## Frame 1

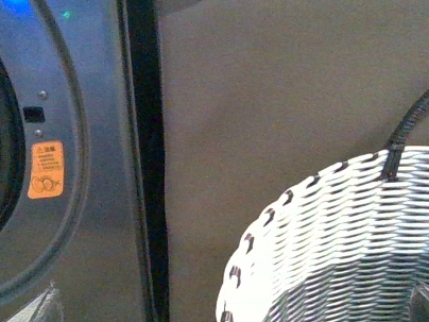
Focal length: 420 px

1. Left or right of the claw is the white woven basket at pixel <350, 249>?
right
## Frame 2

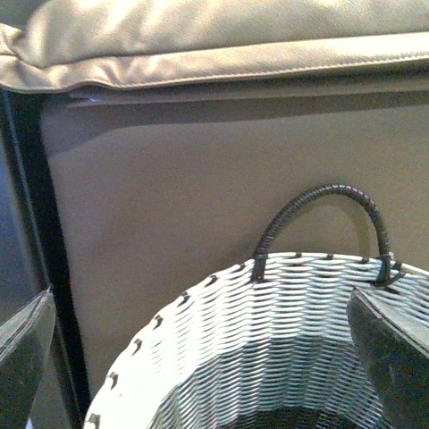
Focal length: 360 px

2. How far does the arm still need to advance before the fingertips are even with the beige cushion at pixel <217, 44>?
about 25.0 cm
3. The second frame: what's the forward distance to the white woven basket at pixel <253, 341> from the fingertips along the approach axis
about 22.0 cm
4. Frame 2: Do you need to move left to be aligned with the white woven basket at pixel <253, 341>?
no
